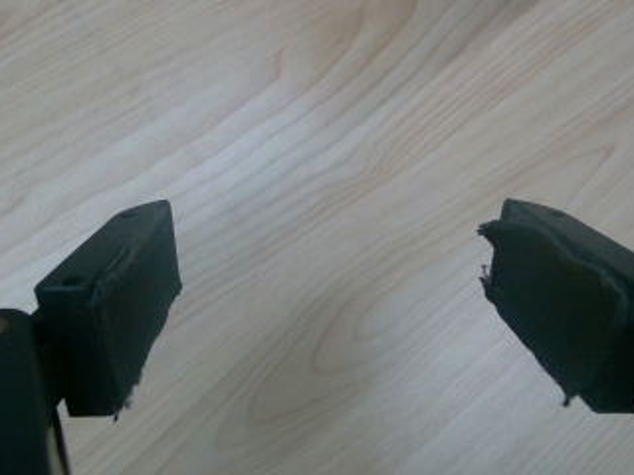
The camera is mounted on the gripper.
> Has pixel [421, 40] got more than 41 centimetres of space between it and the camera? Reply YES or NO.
NO
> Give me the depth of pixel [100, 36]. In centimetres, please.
20.4 centimetres
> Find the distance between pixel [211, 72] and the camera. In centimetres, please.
20.3 centimetres
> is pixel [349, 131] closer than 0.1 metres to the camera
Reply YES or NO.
NO
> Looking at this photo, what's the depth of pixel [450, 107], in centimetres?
20.7 centimetres
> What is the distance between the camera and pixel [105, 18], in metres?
0.208 metres
